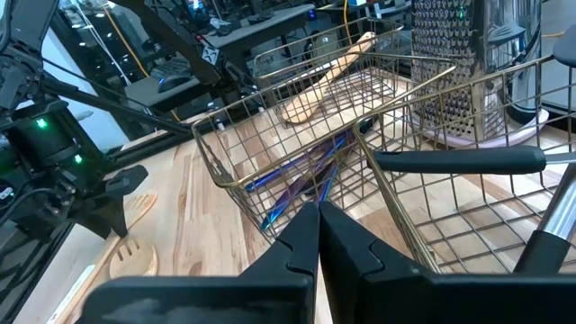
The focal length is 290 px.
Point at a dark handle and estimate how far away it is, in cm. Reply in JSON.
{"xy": [515, 160], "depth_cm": 19.4}
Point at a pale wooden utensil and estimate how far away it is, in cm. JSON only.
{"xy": [135, 257], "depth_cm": 39.1}
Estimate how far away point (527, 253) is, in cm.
18.8
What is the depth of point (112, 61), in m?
3.277
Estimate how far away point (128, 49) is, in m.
3.273
